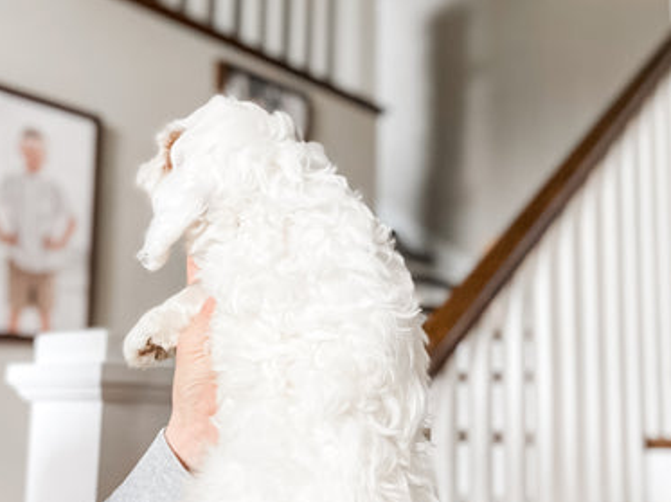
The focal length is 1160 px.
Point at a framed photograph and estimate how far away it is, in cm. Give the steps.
Location: (13, 213)
Edge pixels: (11, 337), (15, 90)
Size in the image = sqrt((15 - 11)^2 + (337 - 90)^2) = 247 px
Real size ≈ 52.8 cm
Depth = focal length * real size / size in the image = 1160 * 52.8 / 247 = 248.0 cm
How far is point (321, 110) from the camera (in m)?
3.493
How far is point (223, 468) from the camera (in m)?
0.742
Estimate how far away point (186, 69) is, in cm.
300.3
